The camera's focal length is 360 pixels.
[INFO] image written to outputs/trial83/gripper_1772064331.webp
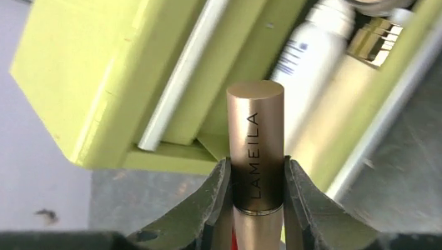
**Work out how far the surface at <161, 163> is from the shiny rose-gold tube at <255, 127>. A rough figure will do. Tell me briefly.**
Close to 17 centimetres.

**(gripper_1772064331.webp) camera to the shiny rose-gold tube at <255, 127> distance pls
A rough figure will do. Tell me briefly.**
Looks like 12 centimetres.

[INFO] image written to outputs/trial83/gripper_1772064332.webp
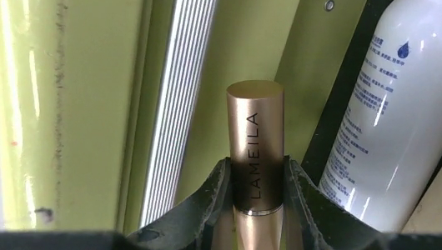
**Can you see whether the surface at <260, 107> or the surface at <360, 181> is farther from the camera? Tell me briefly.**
the surface at <360, 181>

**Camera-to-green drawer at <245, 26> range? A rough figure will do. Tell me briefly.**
I'd say 13 centimetres.

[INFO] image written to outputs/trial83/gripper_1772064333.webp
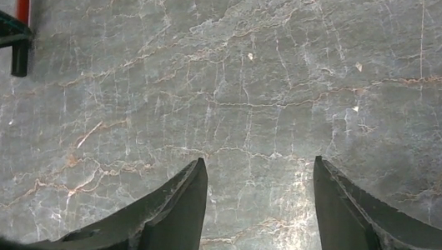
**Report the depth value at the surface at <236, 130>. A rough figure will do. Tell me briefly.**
Depth: 23 centimetres.

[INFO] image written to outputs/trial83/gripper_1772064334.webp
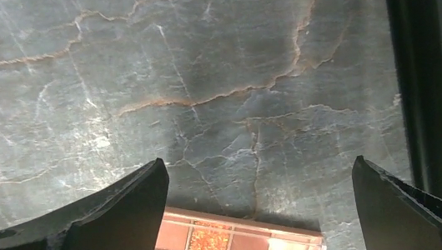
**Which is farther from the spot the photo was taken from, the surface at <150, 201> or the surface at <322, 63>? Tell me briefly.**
The surface at <322, 63> is more distant.

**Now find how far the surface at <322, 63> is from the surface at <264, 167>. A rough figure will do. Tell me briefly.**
Looks like 5 centimetres.

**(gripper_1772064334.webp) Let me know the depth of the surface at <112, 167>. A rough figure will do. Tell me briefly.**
Looks like 17 centimetres.

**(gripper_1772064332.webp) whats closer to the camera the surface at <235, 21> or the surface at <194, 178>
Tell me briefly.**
Closer: the surface at <235, 21>

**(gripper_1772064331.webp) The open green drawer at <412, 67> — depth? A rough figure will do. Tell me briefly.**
Its depth is about 20 centimetres.

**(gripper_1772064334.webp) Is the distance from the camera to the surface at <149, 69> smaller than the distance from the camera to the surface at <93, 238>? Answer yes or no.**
no

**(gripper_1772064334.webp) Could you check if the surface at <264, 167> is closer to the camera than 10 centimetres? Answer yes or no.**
no

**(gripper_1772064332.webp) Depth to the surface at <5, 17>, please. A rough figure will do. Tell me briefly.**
It's 9 centimetres away.

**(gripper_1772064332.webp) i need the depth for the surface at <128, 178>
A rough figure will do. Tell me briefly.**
Close to 13 centimetres.

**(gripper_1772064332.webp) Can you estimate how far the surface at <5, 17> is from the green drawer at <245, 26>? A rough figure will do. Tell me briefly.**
The distance is about 7 centimetres.

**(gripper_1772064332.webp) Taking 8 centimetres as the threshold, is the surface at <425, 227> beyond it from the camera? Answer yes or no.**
yes

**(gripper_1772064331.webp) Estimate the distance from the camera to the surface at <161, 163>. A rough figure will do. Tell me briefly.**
Somewhere near 28 centimetres.

